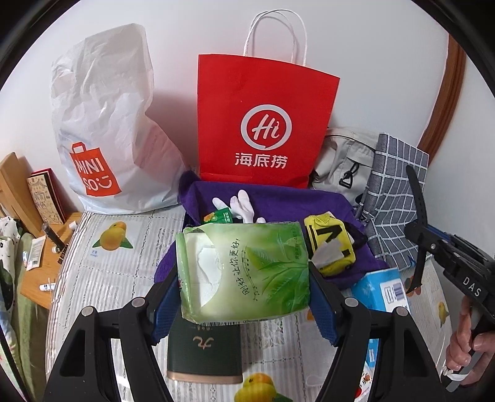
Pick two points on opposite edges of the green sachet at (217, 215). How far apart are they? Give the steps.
Actual span ≈ 4.4 cm
Endpoints: (207, 215), (232, 215)
Span in the image = 232 - 207 = 25 px
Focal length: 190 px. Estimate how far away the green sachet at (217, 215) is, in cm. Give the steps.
Distance from the camera = focal length × actual span / span in the image = 190 × 4.4 / 25 = 33.4 cm
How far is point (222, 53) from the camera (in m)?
0.268
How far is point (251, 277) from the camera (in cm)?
9.6
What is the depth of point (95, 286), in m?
0.224
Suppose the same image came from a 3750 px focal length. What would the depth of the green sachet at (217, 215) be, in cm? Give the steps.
Distance from the camera = focal length × actual span / span in the image = 3750 × 4.4 / 25 = 660.0 cm
